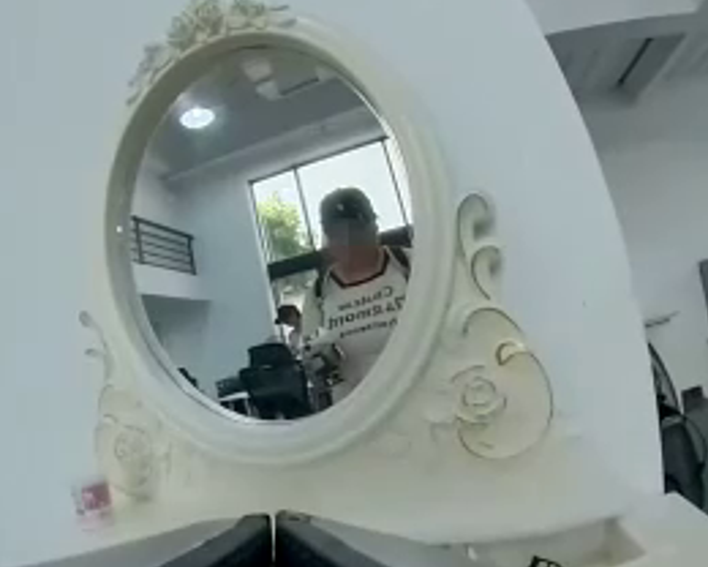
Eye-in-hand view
Operator: how about the spot at (44, 167), is it farther than 12 inches from the camera
Robot: yep
Operator: If you measured from the camera, would the spot at (183, 99) or the spot at (543, 200) be closer?
Robot: the spot at (543, 200)
Operator: distance from camera to the spot at (132, 331)?
Robot: 22.0 inches
Operator: Tell me the distance from the camera to the spot at (96, 64).
Robot: 24.1 inches
Operator: Compute the depth of the spot at (521, 134) in camera coordinates.
Robot: 20.1 inches
